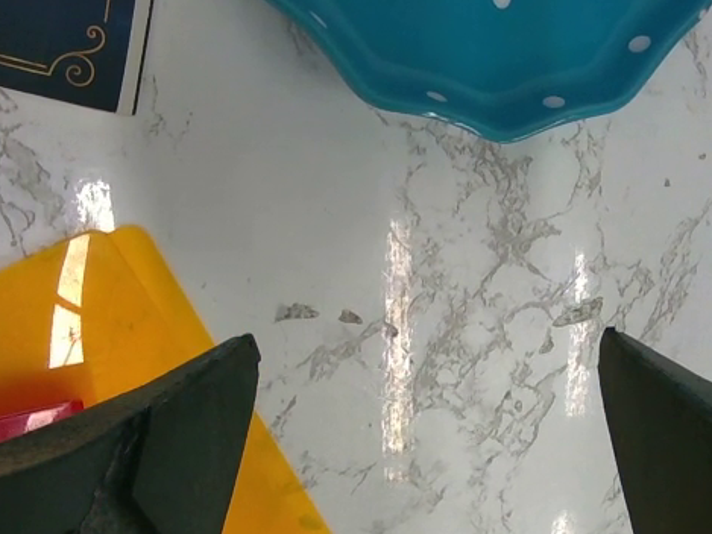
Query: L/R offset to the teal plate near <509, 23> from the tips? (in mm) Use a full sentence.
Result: To be in line with the teal plate near <509, 23>, the fingertips should slide 30 mm to the right.
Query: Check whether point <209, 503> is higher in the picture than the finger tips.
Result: No.
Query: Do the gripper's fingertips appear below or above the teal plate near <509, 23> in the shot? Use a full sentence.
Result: The gripper's fingertips appear below the teal plate near <509, 23> in the shot.
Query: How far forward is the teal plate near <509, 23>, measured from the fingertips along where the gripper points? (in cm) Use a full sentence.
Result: The along-axis distance from the fingertips to the teal plate near <509, 23> works out to 12.9 cm.
